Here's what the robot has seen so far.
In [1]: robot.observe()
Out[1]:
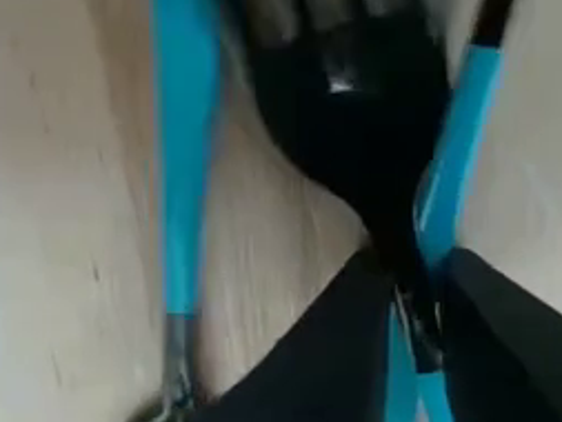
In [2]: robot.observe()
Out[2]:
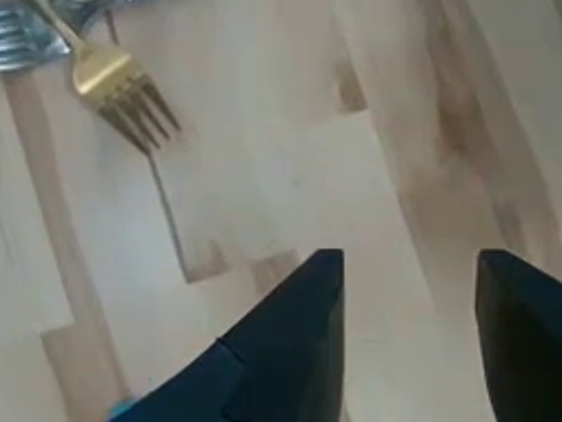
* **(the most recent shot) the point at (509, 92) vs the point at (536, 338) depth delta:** 20.4 cm
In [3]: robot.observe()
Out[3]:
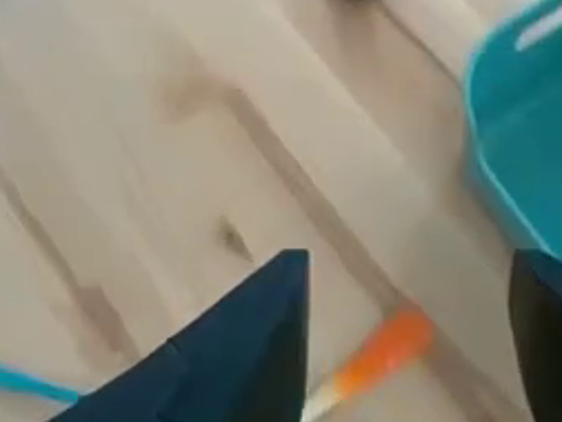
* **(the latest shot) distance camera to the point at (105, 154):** 36.7 cm
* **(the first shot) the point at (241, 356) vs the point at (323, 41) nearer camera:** the point at (323, 41)
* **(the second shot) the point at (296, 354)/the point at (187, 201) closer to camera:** the point at (296, 354)
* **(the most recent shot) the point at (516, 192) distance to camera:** 35.0 cm
